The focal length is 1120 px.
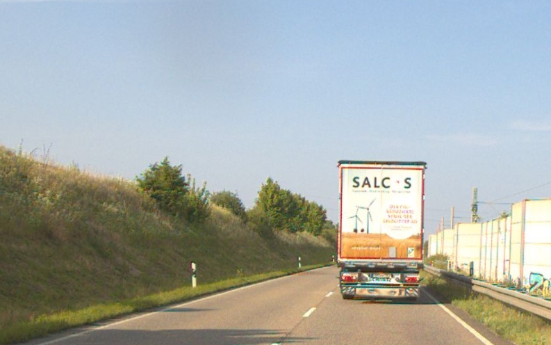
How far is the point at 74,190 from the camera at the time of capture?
5276 centimetres

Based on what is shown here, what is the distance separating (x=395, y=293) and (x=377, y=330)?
1046cm

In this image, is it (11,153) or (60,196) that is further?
(11,153)

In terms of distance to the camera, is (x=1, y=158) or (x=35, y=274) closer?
(x=35, y=274)

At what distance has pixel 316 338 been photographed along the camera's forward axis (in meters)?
19.9

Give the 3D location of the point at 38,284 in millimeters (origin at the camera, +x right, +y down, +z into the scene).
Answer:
(-6492, 2945, 31694)

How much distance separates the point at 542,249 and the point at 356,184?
2337cm

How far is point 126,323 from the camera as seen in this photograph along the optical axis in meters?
23.9

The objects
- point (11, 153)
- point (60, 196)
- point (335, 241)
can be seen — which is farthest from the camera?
point (11, 153)

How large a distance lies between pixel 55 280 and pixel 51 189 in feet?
51.1

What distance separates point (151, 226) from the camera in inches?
2337

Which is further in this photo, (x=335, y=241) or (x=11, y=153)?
(x=11, y=153)

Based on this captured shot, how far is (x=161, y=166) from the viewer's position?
72180 millimetres

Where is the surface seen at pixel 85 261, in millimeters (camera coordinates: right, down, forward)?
(-6502, 2938, 39311)

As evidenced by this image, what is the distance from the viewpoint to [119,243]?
49.2 meters

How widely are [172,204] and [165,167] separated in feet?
7.60

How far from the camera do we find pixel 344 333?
21.1m

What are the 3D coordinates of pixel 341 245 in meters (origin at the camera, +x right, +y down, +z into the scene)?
(1.91, 2.02, 32.34)

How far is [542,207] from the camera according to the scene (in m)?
53.2

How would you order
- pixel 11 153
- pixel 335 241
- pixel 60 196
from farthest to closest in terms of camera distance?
pixel 11 153 > pixel 60 196 > pixel 335 241

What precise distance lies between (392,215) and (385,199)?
475 mm

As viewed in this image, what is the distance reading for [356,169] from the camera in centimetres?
3237

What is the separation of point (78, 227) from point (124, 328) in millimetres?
21295
